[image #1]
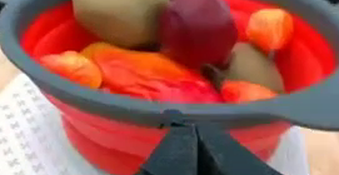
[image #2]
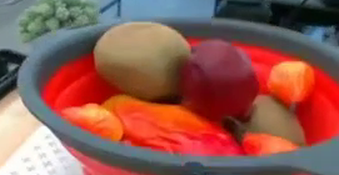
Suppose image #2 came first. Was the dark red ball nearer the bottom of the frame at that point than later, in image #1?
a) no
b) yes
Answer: b
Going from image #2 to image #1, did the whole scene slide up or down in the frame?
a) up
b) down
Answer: a
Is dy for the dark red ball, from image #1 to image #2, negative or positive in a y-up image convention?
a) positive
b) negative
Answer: b
